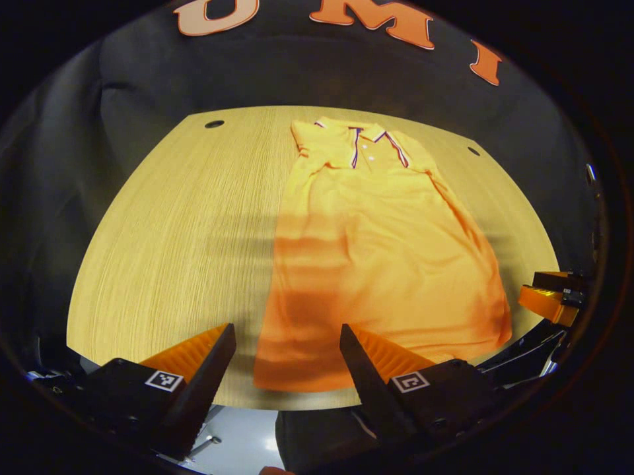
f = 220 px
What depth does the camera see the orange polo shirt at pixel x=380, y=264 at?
9.9 inches
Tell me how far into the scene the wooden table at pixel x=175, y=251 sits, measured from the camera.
9.3 inches
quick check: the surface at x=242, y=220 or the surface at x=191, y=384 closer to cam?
the surface at x=191, y=384
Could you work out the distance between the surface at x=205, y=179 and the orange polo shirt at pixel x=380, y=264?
12.8 inches
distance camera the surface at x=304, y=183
12.7 inches
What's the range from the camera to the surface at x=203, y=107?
19.1 inches
